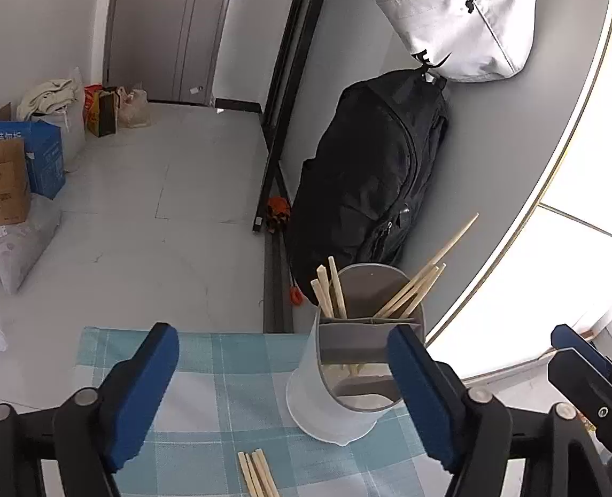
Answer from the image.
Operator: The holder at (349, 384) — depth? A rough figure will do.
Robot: 11 inches
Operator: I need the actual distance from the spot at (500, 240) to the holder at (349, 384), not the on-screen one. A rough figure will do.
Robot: 12 inches
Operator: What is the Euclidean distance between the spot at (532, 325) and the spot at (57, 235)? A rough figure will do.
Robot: 60 inches
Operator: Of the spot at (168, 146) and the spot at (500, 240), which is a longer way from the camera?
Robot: the spot at (168, 146)
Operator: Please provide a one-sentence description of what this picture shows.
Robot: The picture shows a gripper positioned above a blue-green and white checked cloth with a container of wooden sticks resembling chopsticks, while a black backpack, boxes and bags are visible in the room beyond.
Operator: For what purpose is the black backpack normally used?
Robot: Carrying personal belongings
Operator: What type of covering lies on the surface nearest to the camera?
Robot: A checked cloth
